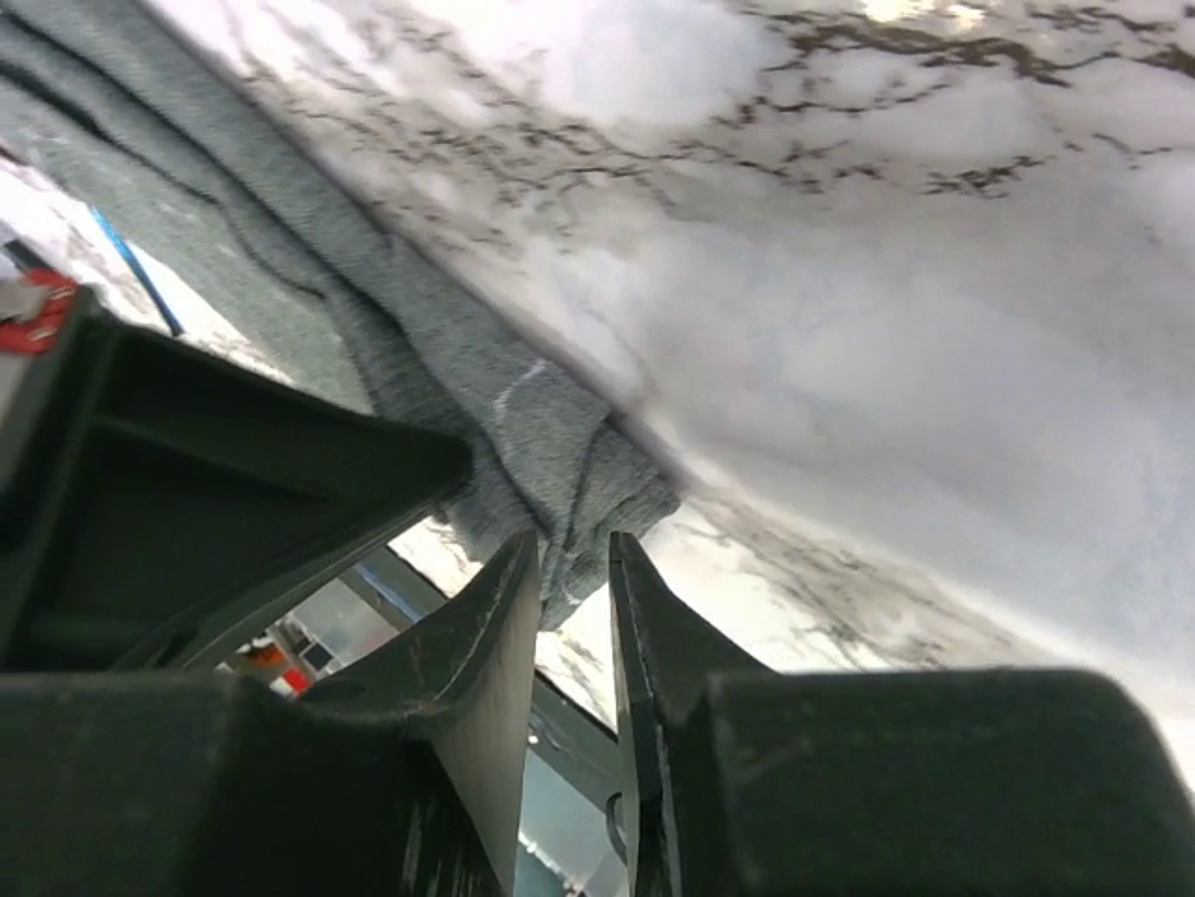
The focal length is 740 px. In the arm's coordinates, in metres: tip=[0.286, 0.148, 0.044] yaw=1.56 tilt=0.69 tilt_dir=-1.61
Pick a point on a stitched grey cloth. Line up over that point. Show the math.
Stitched grey cloth: at (109, 107)
Going straight down, the gripper lands at: (666, 454)
Offset right in the picture ≈ -0.170 m
Offset up in the picture ≈ 0.041 m
Picture right, in the arm's axes = (cos(yaw), sin(yaw)) = (cos(1.56), sin(1.56)) = (0.011, 1.000)
Picture up, in the arm's axes = (-sin(yaw), cos(yaw)) = (-1.000, 0.011)
Move = offset right × picture right + offset up × picture up = -0.170 × (0.011, 1.000) + 0.041 × (-1.000, 0.011) = (-0.043, -0.170) m
New position = tip + move = (0.286, 0.148) + (-0.043, -0.170) = (0.243, -0.022) m
Length of the move = √((-0.043)² + (-0.170)²) = 0.175 m
Lined up before the move (within 0.02 m)? 0.175 ≥ 0.02, so no
